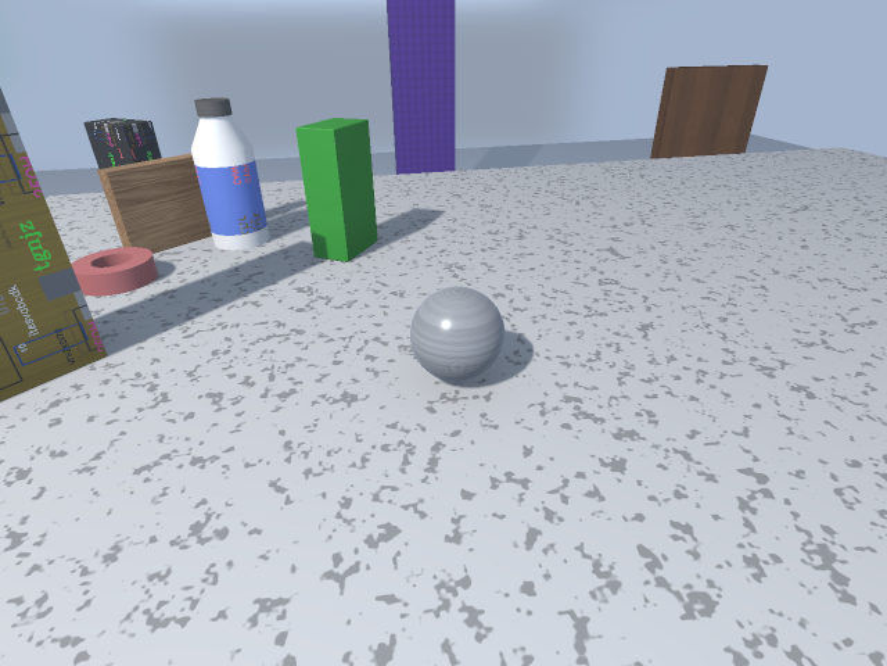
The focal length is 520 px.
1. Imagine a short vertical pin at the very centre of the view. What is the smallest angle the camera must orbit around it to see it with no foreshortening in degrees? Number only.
30
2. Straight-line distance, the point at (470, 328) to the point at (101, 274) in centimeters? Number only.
32.5
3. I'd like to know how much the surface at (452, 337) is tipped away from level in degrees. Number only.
64
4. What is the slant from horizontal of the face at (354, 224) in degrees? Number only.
90
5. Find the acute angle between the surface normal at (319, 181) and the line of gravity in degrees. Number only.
90
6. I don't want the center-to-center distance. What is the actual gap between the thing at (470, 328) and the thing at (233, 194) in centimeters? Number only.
27.3
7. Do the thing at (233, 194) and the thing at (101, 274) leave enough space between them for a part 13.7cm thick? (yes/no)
No
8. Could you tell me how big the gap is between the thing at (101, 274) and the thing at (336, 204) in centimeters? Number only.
13.7
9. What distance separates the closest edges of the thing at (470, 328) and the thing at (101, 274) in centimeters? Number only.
26.9
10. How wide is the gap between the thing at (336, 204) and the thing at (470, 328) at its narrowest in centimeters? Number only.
17.9
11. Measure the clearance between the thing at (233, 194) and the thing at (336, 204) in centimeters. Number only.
7.1
